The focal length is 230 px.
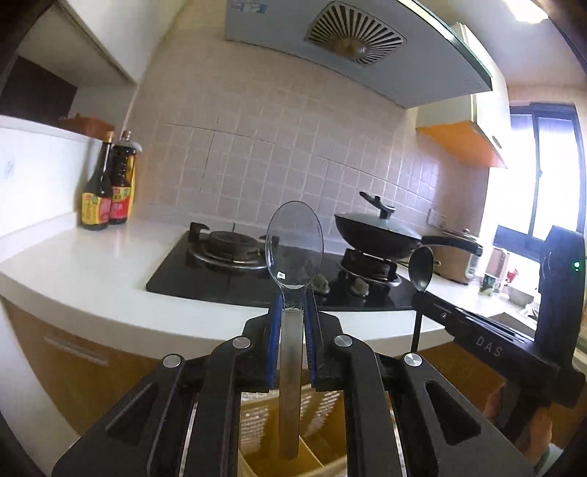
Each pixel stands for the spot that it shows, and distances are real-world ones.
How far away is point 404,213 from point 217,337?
105.0 centimetres

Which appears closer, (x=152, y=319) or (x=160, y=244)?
(x=152, y=319)

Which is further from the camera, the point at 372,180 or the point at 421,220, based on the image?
the point at 421,220

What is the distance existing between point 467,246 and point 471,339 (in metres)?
0.404

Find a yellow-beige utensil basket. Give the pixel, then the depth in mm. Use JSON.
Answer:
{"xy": [257, 418], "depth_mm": 136}

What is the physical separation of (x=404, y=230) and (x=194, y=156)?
28.83 inches

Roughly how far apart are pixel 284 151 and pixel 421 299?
2.469ft

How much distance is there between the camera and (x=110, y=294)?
0.241 meters

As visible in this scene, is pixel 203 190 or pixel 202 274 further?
pixel 203 190

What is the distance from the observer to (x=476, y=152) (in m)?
0.845

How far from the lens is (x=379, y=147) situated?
901mm

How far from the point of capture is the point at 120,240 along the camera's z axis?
444mm

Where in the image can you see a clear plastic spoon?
(294, 250)

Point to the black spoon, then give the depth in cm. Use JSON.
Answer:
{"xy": [421, 270], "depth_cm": 19.0}

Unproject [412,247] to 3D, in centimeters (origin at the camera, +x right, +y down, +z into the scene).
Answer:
(32.4, 1.1, 55.6)

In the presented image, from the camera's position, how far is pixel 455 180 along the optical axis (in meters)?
1.094

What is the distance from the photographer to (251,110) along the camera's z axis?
2.360 ft

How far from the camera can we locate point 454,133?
794mm

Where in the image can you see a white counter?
[92,272]

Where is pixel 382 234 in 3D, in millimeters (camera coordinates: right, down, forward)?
(231, -23, 556)

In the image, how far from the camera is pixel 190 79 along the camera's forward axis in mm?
614
